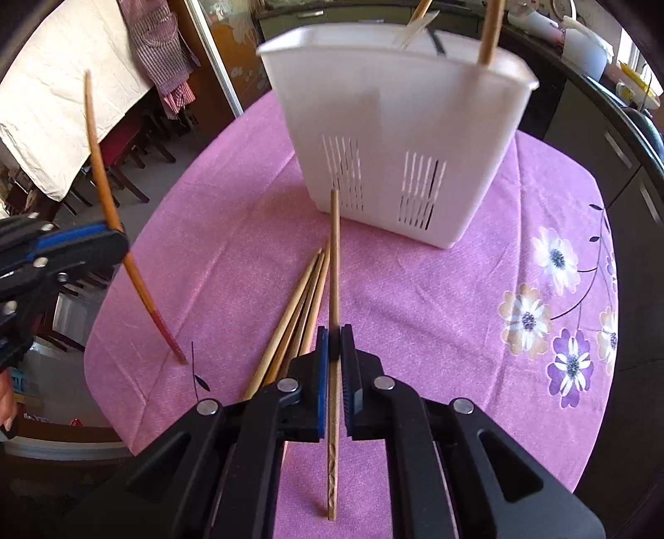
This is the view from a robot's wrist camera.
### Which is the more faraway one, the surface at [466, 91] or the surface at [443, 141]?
the surface at [443, 141]

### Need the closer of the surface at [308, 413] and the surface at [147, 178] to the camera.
the surface at [308, 413]

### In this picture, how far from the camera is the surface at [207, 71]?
approx. 78.7cm

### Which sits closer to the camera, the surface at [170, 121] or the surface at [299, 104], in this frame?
the surface at [299, 104]

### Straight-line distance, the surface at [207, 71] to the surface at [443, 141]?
approx. 125.5cm

